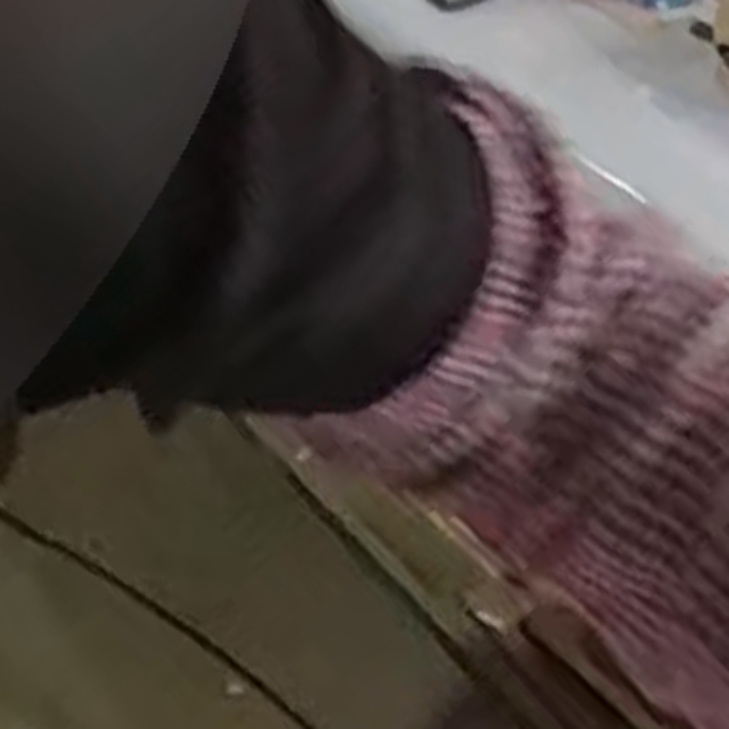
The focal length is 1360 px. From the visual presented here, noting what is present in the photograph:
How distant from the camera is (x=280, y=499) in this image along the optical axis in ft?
5.792

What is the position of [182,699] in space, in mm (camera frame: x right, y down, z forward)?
(-229, 424, 1731)

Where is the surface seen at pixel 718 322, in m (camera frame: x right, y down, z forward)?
(0.086, -0.010, 0.327)

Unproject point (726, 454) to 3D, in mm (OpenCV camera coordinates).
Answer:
(85, 21, 314)

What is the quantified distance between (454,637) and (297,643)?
19.9 cm

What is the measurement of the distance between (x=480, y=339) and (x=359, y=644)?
1388 millimetres

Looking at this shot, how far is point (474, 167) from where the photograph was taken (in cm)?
31.9

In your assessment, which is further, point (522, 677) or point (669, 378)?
point (522, 677)

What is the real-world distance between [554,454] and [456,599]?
4.330ft

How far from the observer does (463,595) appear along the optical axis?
1623mm

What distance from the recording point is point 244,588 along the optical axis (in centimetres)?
171.5

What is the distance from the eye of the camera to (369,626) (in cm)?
166.2

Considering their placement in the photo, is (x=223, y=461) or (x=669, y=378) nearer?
(x=669, y=378)

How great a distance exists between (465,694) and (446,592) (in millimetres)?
123

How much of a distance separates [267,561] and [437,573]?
0.726 feet

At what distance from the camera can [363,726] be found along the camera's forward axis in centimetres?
162.1

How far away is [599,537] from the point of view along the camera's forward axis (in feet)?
1.096

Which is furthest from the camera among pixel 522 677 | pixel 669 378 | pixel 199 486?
pixel 199 486

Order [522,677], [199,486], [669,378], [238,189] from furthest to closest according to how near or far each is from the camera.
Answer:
[199,486] > [522,677] > [669,378] > [238,189]

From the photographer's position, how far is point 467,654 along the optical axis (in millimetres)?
1602

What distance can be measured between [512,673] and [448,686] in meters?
0.078

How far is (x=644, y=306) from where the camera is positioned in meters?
0.335

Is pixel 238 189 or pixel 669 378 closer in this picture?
pixel 238 189
